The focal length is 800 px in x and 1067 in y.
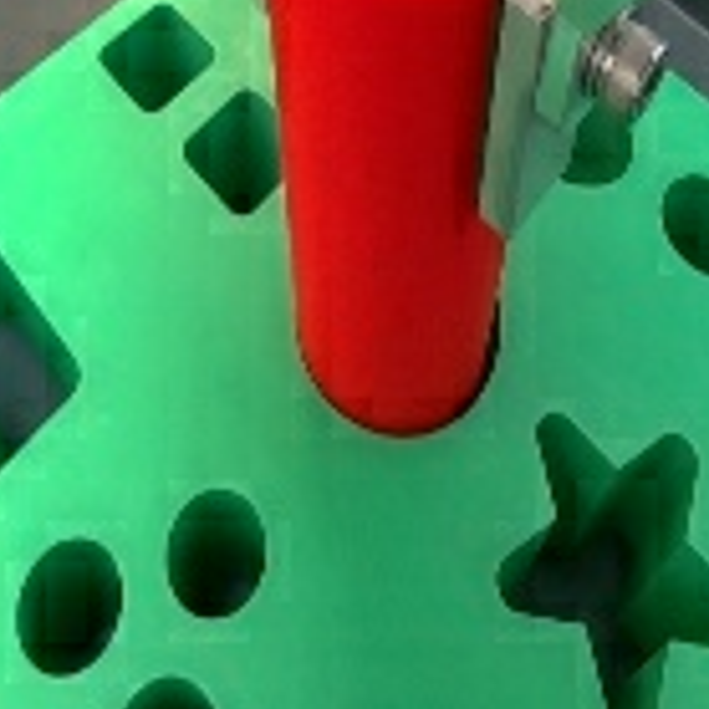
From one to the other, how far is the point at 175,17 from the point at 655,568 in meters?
0.182

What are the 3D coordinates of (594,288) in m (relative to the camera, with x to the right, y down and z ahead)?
(0.064, -0.013, 0.211)

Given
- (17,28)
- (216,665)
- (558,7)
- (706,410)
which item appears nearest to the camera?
(558,7)

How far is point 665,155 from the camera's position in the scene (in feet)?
0.751

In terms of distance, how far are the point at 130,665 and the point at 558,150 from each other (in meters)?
0.116

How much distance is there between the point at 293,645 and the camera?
0.570ft

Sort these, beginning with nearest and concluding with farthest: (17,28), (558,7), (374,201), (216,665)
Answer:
(558,7)
(374,201)
(216,665)
(17,28)

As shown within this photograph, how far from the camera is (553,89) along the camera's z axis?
114 millimetres

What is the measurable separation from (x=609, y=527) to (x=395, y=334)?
0.105 m

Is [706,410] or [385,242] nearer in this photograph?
[385,242]

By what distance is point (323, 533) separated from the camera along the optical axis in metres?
0.183

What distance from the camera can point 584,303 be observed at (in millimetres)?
209

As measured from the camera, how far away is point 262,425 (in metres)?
0.192

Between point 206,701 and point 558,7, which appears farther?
point 206,701

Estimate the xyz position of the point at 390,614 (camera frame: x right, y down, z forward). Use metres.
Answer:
(0.008, 0.042, 0.177)

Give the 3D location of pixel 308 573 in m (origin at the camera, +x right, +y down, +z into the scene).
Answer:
(-0.010, 0.036, 0.179)

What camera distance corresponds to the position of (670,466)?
0.204 m

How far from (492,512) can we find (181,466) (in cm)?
7.2

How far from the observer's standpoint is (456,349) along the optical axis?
17.0 cm

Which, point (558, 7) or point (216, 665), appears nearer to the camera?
point (558, 7)

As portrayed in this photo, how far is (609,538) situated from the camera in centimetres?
23.5

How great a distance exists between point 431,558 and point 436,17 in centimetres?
10.0
